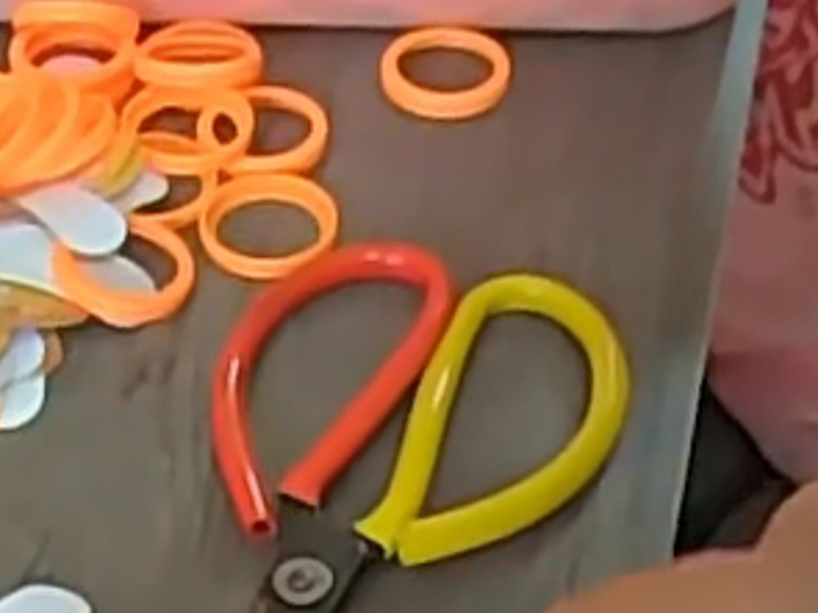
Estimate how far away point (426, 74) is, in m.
0.485
